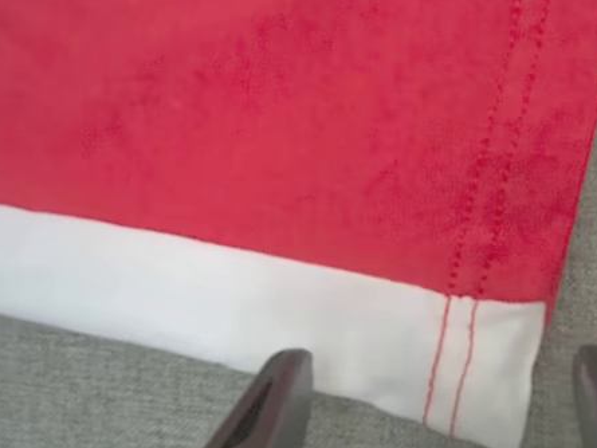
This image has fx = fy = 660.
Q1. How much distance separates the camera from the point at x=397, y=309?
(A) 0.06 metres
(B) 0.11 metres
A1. (B) 0.11 metres

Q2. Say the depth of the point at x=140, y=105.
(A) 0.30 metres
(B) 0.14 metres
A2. (B) 0.14 metres

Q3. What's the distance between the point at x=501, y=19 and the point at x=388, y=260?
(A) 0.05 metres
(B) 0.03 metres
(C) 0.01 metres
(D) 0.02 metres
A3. (A) 0.05 metres

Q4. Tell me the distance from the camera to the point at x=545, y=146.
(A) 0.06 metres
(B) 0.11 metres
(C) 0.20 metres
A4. (B) 0.11 metres

